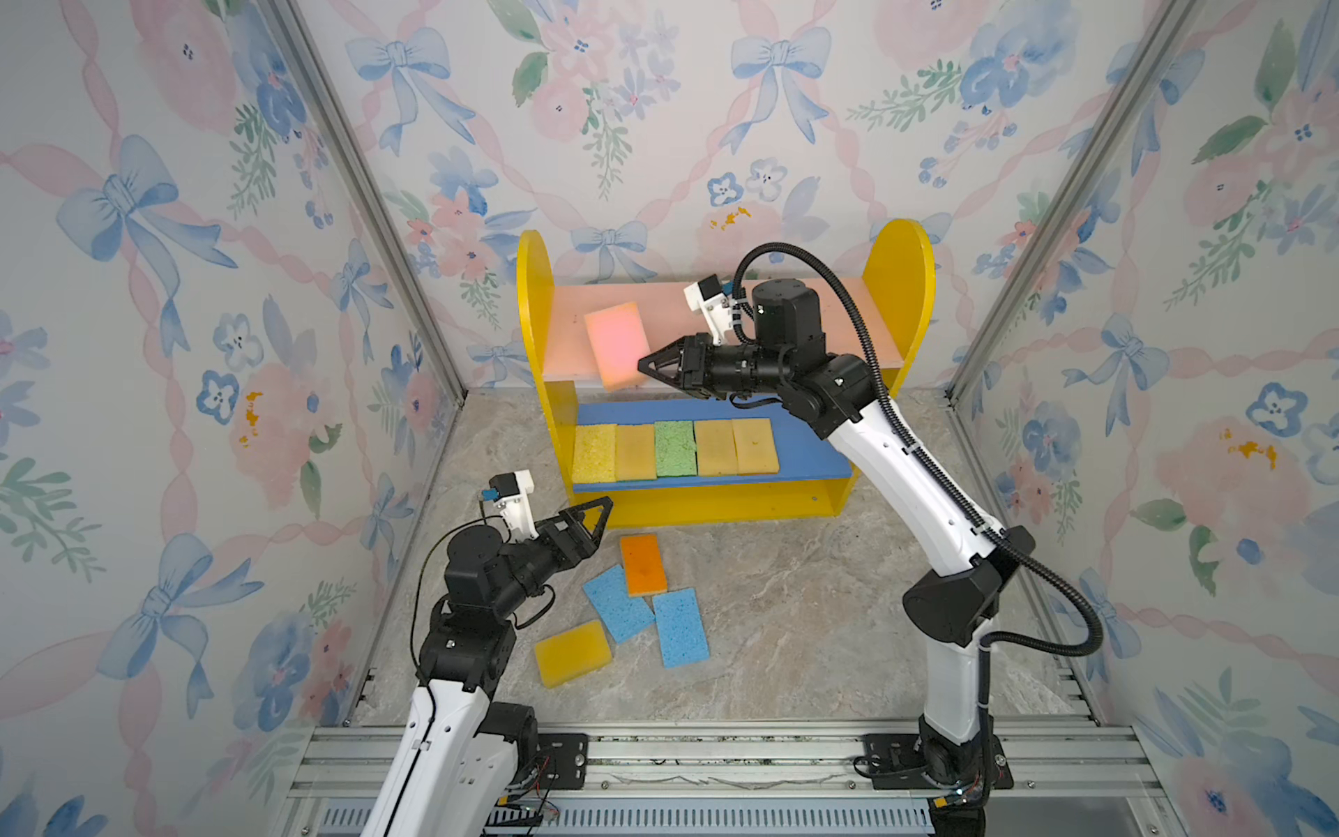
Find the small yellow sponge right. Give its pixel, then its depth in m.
(756, 448), 0.922 m
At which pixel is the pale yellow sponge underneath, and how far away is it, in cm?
(717, 451), 91.7 cm
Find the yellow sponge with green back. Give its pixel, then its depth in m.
(635, 443), 0.931 m
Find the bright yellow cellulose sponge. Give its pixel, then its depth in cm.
(594, 448), 92.4 cm
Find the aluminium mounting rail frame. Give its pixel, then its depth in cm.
(639, 780), 74.3 cm
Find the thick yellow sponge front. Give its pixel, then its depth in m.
(565, 655), 0.842 m
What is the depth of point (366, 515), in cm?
91.9
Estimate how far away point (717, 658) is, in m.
0.853
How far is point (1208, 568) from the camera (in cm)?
66.8
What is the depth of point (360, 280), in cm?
89.5
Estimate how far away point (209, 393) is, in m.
0.586
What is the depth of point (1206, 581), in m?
0.670
